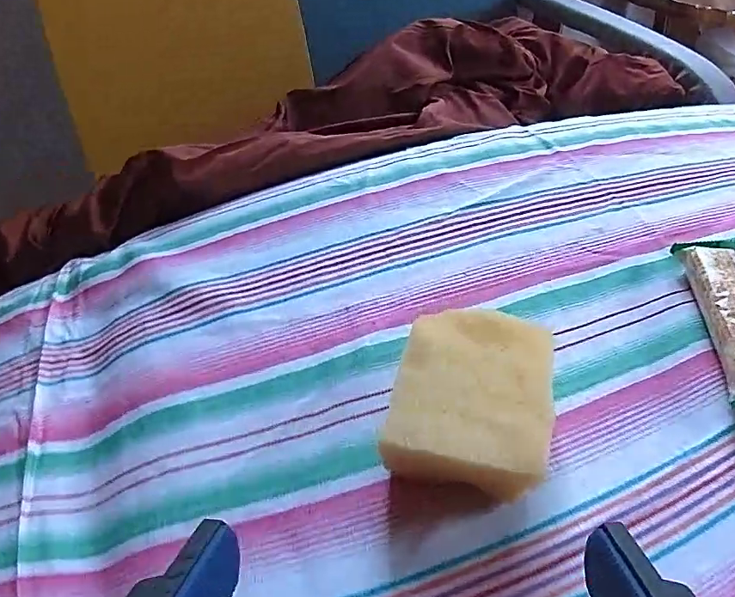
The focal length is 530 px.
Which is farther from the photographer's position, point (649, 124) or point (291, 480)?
point (649, 124)

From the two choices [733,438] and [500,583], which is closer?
[500,583]

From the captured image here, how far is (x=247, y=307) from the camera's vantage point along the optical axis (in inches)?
10.19

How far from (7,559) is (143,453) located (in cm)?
8.6

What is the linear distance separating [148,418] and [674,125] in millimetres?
427

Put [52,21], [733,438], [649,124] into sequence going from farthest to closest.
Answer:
[52,21], [649,124], [733,438]

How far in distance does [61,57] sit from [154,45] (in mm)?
146

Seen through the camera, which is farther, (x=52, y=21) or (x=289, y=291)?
(x=52, y=21)

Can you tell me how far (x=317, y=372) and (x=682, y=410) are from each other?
15.8 cm

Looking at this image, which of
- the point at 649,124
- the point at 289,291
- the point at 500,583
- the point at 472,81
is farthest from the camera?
the point at 472,81

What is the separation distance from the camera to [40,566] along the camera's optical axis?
6.71 inches

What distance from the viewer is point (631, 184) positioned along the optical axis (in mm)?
306

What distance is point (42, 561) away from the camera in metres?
0.172

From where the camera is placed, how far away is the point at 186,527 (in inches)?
6.98

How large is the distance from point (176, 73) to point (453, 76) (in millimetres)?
443

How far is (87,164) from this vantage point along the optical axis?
734 mm

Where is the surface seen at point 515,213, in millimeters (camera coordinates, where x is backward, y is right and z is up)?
(-292, 83, 50)

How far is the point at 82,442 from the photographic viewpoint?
220 mm

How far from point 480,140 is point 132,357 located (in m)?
0.265

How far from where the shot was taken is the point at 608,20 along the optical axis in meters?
0.627

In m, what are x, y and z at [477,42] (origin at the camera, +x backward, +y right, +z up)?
(-0.501, 0.108, 0.274)

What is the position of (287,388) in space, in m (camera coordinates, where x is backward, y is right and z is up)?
(-0.221, -0.034, -0.038)

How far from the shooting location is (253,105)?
2.538 ft
